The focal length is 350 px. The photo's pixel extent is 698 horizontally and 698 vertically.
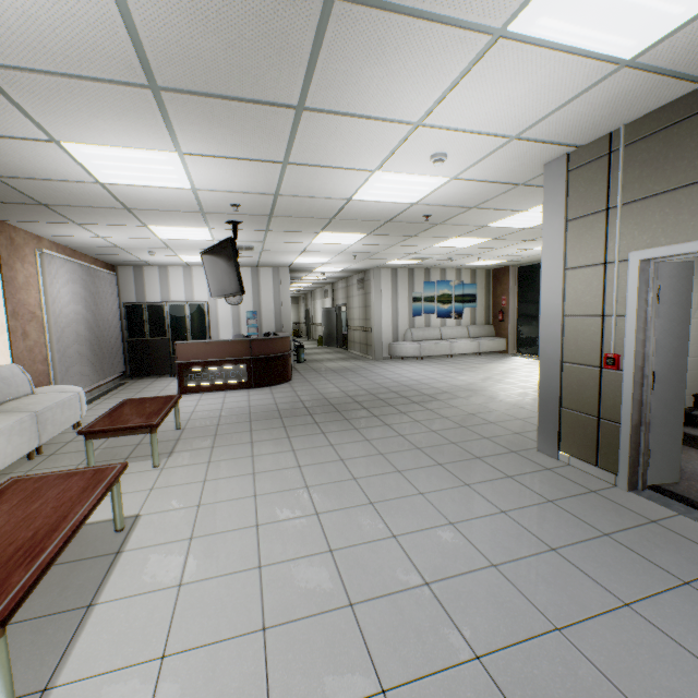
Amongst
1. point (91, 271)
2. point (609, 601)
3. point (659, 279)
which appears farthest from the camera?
point (91, 271)

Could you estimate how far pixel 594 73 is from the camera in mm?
2387

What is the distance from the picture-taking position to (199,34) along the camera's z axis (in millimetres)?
1955

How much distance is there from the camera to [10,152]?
3229 mm

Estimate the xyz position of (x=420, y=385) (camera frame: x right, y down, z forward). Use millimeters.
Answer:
(1658, 848, 8102)

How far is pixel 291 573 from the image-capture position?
233 centimetres

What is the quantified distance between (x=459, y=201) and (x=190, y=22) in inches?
160

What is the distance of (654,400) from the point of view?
3.22m

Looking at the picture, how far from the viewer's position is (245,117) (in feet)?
9.12

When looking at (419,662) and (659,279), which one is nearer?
(419,662)

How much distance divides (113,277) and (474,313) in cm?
1219

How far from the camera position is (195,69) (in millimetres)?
2229

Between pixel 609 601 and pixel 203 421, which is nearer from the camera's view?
pixel 609 601

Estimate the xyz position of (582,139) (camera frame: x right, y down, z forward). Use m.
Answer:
(2.22, -1.99, 3.31)

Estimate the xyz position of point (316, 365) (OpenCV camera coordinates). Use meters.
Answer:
(-1.08, 0.57, 11.71)

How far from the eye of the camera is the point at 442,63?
2.25 m

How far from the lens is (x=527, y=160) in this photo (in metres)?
3.77

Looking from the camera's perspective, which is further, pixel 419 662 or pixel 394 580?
pixel 394 580

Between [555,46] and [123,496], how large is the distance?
195 inches

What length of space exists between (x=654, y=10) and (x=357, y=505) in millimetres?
3804

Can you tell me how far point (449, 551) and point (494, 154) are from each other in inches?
145

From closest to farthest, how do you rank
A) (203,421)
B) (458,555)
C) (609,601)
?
(609,601) → (458,555) → (203,421)

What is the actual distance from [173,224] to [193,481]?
4.31 m
